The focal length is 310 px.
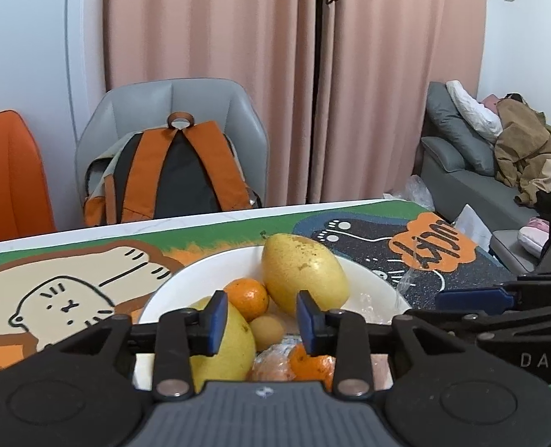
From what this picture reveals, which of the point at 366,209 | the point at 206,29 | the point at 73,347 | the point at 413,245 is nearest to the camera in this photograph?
the point at 73,347

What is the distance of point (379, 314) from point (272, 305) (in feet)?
0.290

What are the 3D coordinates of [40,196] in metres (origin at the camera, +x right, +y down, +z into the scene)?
(-0.659, -0.078, 0.681)

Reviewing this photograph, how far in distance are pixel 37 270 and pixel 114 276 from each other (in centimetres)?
11.1

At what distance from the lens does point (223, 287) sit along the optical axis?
23.9 centimetres

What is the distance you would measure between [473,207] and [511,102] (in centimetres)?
90.0

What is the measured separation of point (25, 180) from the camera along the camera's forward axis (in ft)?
2.127

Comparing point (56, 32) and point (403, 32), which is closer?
point (56, 32)

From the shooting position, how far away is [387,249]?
36.3 cm

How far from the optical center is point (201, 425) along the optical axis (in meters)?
0.048

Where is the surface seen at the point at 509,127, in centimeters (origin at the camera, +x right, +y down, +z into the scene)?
(149.9, -61.0, 146.8)

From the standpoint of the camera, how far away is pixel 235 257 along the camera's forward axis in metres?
0.270

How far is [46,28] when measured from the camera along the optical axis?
573 mm

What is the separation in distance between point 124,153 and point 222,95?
0.275 m

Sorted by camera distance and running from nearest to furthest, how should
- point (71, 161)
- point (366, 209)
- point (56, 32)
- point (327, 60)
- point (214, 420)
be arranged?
point (214, 420), point (366, 209), point (56, 32), point (71, 161), point (327, 60)

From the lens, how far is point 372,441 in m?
0.043

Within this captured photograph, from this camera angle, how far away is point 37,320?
220 mm

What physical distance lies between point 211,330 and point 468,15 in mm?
2512

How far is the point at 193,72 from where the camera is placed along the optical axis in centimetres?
123.2

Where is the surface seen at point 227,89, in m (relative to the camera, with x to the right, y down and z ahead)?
(-0.116, -0.335, 0.710)

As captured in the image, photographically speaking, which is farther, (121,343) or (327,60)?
(327,60)

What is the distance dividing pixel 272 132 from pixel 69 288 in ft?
4.477

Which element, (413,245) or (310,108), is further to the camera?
(310,108)
